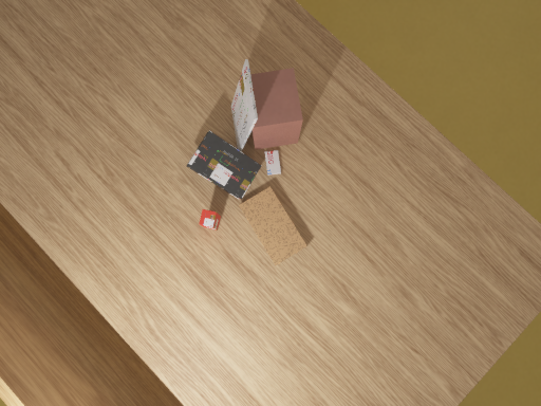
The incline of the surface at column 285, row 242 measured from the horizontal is 0°.
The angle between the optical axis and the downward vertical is 9°.
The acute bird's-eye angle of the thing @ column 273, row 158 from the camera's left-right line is 82°.
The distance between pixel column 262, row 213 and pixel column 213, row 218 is 4.7 inches.
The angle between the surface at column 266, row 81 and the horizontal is 0°.
